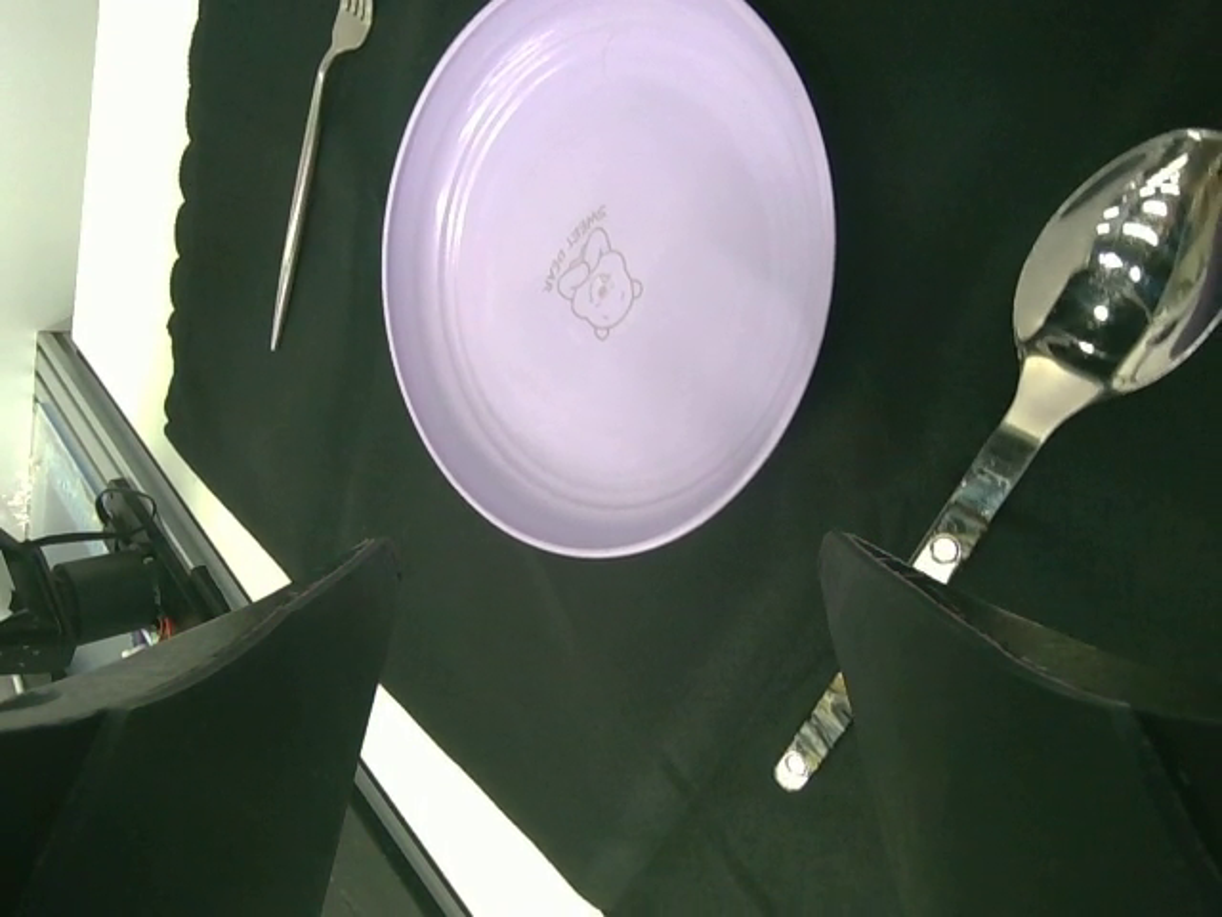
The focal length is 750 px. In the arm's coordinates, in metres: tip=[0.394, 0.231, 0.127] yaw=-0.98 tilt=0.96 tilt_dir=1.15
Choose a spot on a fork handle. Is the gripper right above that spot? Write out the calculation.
Fork handle: at (319, 81)
Where the gripper would land: (832, 488)
Gap right in the image ≈ -0.275 m
Gap up in the image ≈ 0.193 m
Image right, in the arm's axes = (cos(yaw), sin(yaw)) = (cos(-0.98), sin(-0.98)) = (0.557, -0.830)
Image up, in the arm's axes = (-sin(yaw), cos(yaw)) = (0.830, 0.557)
Move = gap right × image right + gap up × image up = -0.275 × (0.557, -0.830) + 0.193 × (0.830, 0.557) = (0.007, 0.336) m
Target = tip + move = (0.394, 0.231) + (0.007, 0.336) = (0.401, 0.567) m
Length of the move = √(0.007² + 0.336²) = 0.336 m
Lined up (within 0.02 m)? 0.336 ≥ 0.02, so no
